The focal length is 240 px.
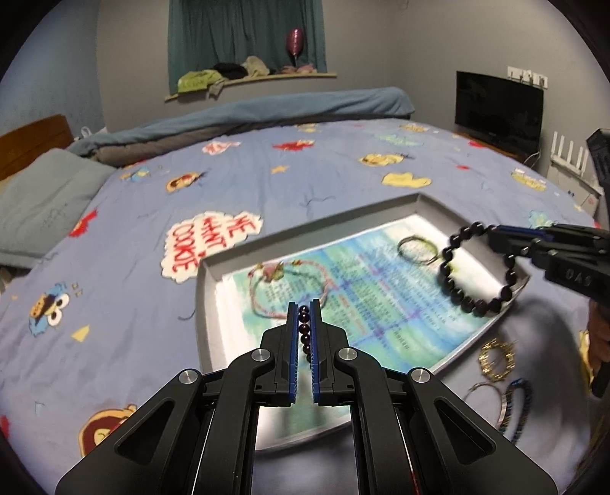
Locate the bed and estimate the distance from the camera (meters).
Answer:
(267,179), 0.468 meters

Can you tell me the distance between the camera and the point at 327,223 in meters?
0.27

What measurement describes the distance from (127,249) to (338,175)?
1.346ft

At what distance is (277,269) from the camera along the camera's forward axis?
0.25 metres

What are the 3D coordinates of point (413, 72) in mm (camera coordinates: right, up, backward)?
(1031, 1706, -1569)

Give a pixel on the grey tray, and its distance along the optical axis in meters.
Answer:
(381, 208), 0.281 meters

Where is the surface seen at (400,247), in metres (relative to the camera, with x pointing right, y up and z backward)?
(0.112, 0.005, -0.261)

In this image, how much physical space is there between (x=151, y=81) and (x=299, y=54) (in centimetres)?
161.7

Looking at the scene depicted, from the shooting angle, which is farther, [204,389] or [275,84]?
[275,84]

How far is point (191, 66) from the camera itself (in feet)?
5.06

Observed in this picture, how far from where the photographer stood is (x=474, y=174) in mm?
430

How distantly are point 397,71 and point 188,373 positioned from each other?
2.77 metres

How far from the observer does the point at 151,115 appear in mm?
1505

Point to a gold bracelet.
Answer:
[495, 360]

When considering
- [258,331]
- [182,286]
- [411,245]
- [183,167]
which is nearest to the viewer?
[258,331]

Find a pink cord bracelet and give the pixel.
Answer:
[289,282]

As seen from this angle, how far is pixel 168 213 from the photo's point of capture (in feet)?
1.27

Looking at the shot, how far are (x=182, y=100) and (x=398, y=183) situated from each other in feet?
6.87

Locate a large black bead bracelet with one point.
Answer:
(472, 267)

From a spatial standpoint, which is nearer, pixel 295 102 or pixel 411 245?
pixel 411 245

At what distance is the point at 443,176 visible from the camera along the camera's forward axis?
423 millimetres

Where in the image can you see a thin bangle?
[417, 249]

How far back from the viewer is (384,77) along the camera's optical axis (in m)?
1.91
